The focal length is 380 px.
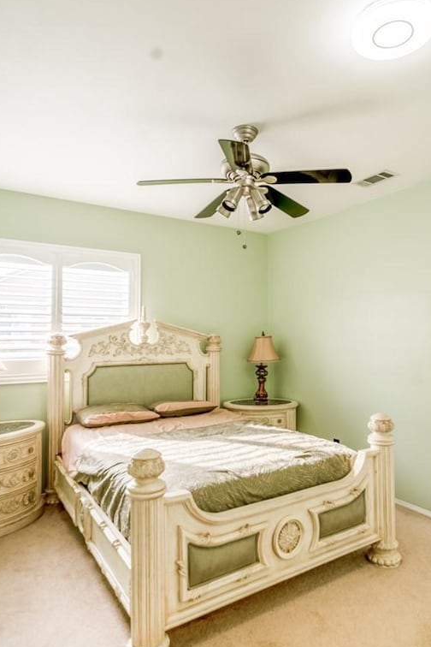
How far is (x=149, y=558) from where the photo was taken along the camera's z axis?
1.57 m

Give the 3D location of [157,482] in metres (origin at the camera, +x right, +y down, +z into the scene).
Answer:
(-0.25, 0.68, 1.62)

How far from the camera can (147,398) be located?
3889 mm

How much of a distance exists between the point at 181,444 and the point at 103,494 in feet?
2.21

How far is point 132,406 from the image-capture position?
357cm

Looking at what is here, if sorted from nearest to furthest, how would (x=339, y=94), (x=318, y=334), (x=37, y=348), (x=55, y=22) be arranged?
1. (x=55, y=22)
2. (x=339, y=94)
3. (x=37, y=348)
4. (x=318, y=334)

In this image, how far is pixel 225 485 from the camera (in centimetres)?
190

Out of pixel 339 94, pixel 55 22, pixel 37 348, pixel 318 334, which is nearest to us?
pixel 55 22

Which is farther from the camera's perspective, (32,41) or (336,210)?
(336,210)

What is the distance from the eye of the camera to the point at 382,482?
2.36 m

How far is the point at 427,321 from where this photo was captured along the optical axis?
3.19 metres

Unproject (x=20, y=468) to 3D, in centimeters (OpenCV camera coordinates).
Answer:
(-151, 113, 298)

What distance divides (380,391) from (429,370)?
1.75 ft

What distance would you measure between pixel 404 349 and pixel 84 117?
119 inches

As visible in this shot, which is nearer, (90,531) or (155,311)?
(90,531)

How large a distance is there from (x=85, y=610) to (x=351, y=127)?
10.6 ft

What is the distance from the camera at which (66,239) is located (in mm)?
3808

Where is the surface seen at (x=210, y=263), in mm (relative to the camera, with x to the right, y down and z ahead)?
(-46, -694, 4577)

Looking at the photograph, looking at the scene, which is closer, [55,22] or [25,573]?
[55,22]

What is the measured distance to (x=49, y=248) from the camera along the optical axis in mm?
3718

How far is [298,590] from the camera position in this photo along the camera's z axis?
2.11m

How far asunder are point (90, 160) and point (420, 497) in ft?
12.6

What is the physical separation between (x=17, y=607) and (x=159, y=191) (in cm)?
316
